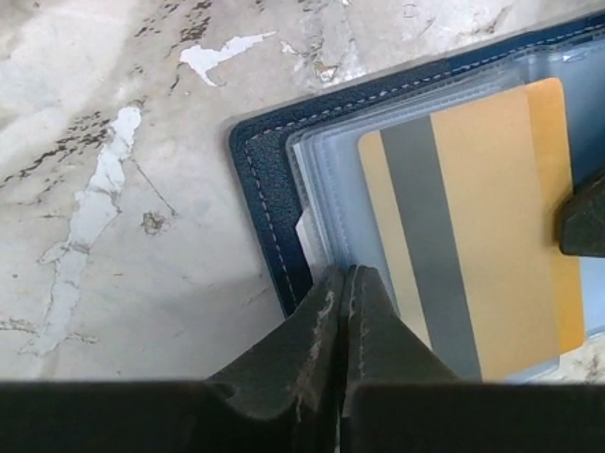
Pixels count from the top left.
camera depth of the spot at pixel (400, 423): 3.2 cm
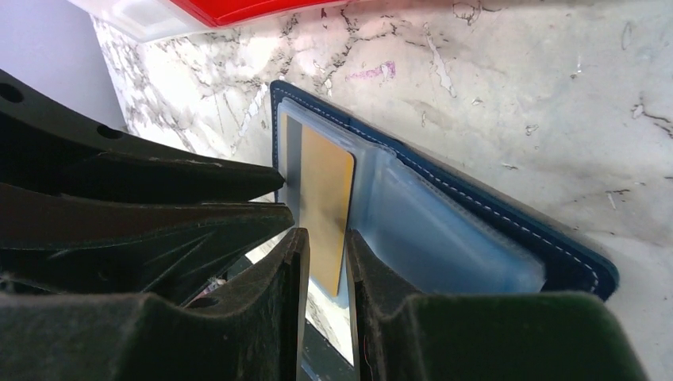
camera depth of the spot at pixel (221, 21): 12.7 cm
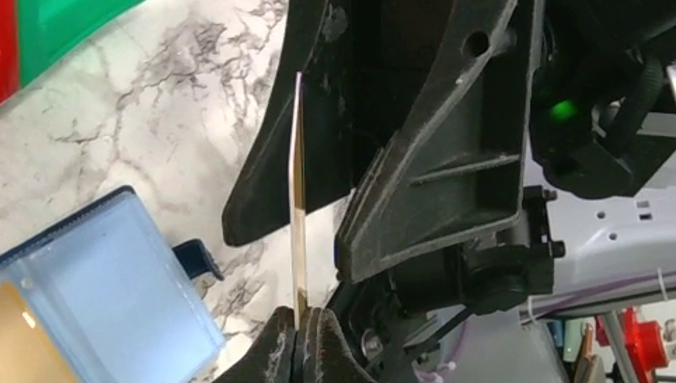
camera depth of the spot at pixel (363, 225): 17.2 cm
